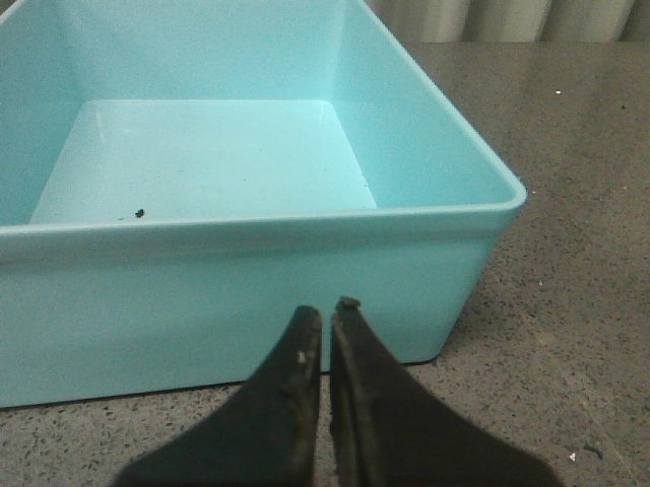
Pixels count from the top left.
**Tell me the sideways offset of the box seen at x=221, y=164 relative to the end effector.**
Maybe 7.3 cm left.

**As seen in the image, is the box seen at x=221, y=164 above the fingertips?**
Yes.

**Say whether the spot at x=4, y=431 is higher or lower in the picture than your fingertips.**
In the picture, the spot at x=4, y=431 appears lower than the fingertips.

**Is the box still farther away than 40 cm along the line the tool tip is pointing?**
no

